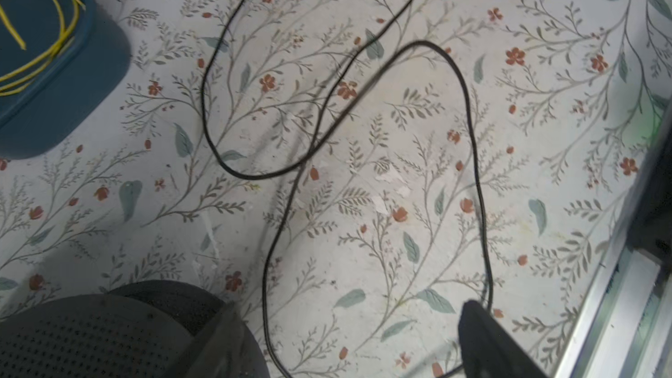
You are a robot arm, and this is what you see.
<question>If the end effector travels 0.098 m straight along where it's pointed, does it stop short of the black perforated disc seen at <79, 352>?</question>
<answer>no</answer>
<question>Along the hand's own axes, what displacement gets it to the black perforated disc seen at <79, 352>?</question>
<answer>left by 0.153 m, then down by 0.089 m, then forward by 0.046 m</answer>
